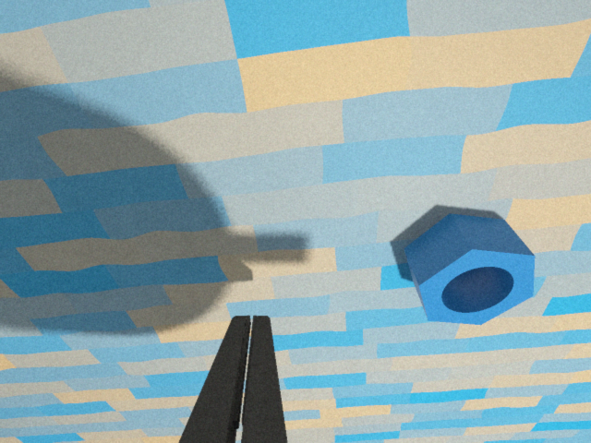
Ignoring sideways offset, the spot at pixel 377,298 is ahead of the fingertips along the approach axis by 1.7 cm.
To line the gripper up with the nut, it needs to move 6.1 cm to the right.
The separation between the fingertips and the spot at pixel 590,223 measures 11.4 cm.
